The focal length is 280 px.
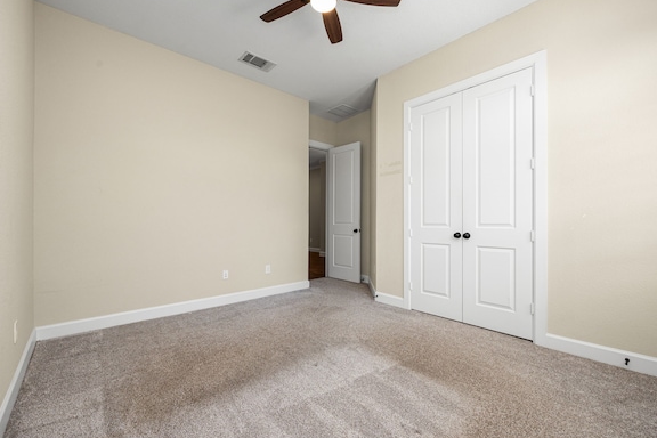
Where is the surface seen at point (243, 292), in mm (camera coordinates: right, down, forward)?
(-1159, 1002, 3730)

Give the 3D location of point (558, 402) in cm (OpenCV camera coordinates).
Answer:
(137, 110, 164)

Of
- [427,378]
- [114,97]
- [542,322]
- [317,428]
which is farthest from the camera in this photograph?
[114,97]

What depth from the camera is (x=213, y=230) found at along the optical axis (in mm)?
3511

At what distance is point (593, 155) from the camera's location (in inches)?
86.4

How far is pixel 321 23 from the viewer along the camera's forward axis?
274 centimetres

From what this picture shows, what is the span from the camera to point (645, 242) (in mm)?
1986

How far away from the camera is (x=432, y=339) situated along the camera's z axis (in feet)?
8.33

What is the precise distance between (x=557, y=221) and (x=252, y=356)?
2790 mm

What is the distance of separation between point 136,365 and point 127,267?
4.03ft

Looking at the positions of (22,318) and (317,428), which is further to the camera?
(22,318)

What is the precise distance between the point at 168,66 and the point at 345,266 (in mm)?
3883

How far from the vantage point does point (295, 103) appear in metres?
4.36

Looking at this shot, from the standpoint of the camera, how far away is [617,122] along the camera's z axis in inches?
82.6

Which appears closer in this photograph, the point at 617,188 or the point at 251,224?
the point at 617,188

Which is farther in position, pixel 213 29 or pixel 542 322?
pixel 213 29

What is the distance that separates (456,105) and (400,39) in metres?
0.93

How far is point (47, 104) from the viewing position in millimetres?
2503

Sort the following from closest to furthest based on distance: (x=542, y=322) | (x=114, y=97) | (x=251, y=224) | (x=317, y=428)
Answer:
(x=317, y=428)
(x=542, y=322)
(x=114, y=97)
(x=251, y=224)

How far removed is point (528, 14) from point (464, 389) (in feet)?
10.5

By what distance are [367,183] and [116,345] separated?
387cm

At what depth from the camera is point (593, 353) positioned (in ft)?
7.03

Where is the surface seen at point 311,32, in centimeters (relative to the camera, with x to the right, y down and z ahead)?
(-17, -193, 287)
